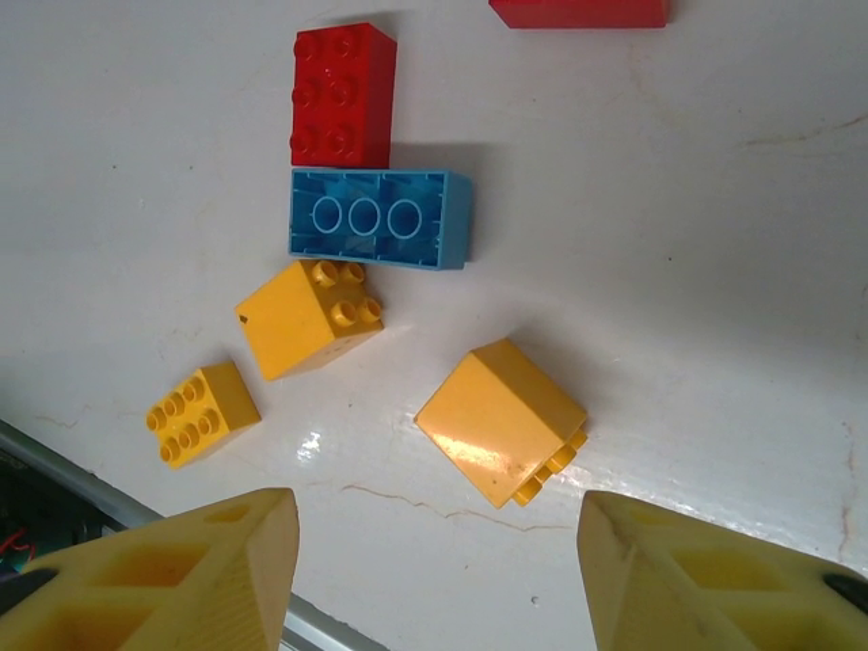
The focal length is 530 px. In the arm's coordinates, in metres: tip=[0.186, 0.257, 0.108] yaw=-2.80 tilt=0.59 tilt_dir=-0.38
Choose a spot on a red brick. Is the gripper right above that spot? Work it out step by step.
Red brick: pixel (343, 92)
Where the gripper would land: (541, 426)
Offset right in the image ~ -0.074 m
Offset up in the image ~ 0.106 m
Image right, in the arm's axes = (cos(yaw), sin(yaw)) = (cos(-2.80), sin(-2.80)) = (-0.942, -0.335)
Image up, in the arm's axes = (-sin(yaw), cos(yaw)) = (0.335, -0.942)
Move = offset right * image right + offset up * image up = -0.074 * (-0.942, -0.335) + 0.106 * (0.335, -0.942) = (0.105, -0.075) m
Goal = tip + move = (0.186, 0.257) + (0.105, -0.075) = (0.291, 0.182) m
Distance to move = sqrt(0.105**2 + (-0.075)**2) = 0.129 m
Lined up (within 0.02 m)? 0.129 >= 0.02, so no
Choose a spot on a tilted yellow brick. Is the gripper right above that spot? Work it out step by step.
Tilted yellow brick: pixel (502, 421)
Where the gripper would land: (541, 426)
Offset right in the image ~ -0.012 m
Offset up in the image ~ 0.000 m
Image right, in the arm's axes = (cos(yaw), sin(yaw)) = (cos(-2.80), sin(-2.80)) = (-0.942, -0.335)
Image up, in the arm's axes = (-sin(yaw), cos(yaw)) = (0.335, -0.942)
Move = offset right * image right + offset up * image up = -0.012 * (-0.942, -0.335) + 0.000 * (0.335, -0.942) = (0.011, 0.004) m
Goal = tip + move = (0.186, 0.257) + (0.011, 0.004) = (0.197, 0.261) m
Distance to move = sqrt(0.011**2 + 0.004**2) = 0.012 m
Lined up (within 0.02 m)? 0.012 < 0.02, so yes
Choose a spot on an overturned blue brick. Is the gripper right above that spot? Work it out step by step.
Overturned blue brick: pixel (377, 217)
Where the gripper would land: (541, 426)
Offset right in the image ~ -0.063 m
Offset up in the image ~ 0.063 m
Image right, in the arm's axes = (cos(yaw), sin(yaw)) = (cos(-2.80), sin(-2.80)) = (-0.942, -0.335)
Image up, in the arm's axes = (-sin(yaw), cos(yaw)) = (0.335, -0.942)
Move = offset right * image right + offset up * image up = -0.063 * (-0.942, -0.335) + 0.063 * (0.335, -0.942) = (0.080, -0.038) m
Goal = tip + move = (0.186, 0.257) + (0.080, -0.038) = (0.266, 0.219) m
Distance to move = sqrt(0.080**2 + (-0.038)**2) = 0.089 m
Lined up (within 0.02 m)? 0.089 >= 0.02, so no
